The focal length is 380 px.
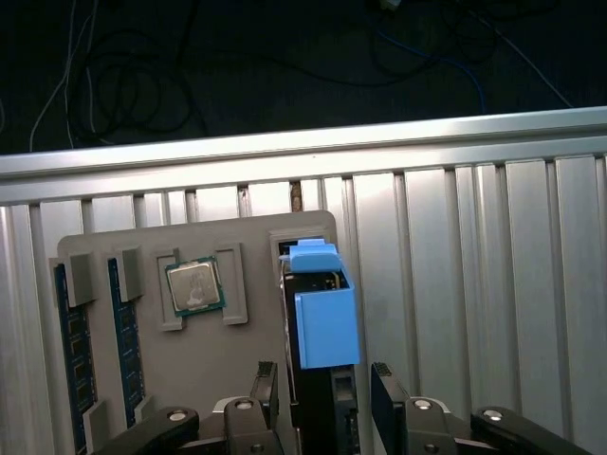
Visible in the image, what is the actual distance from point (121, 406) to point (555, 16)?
1.466 meters

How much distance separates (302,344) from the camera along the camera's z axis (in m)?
0.126

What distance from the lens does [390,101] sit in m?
1.126

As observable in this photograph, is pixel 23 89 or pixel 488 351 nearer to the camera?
pixel 488 351

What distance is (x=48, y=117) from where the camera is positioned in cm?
110.1

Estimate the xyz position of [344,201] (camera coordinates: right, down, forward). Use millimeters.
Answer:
(31, -24, 287)

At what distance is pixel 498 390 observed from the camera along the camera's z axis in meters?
0.292

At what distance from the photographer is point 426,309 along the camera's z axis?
11.40 inches

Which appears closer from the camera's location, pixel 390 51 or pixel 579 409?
pixel 579 409

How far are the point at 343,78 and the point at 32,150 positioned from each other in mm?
951

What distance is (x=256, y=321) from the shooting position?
0.277 m

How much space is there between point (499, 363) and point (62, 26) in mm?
1385

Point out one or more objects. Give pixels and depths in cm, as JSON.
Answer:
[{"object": "grey holder plate", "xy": [251, 345], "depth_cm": 27.8}, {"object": "ribbed metal table", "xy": [473, 284], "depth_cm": 29.0}, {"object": "processor chip", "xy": [194, 286], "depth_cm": 26.5}]

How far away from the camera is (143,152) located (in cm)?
28.2

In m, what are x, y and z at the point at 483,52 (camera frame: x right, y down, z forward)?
(0.545, -0.547, 1.128)

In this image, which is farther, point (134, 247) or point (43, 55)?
point (43, 55)

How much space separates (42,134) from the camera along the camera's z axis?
1102 millimetres

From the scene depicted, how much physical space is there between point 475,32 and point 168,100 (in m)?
0.945
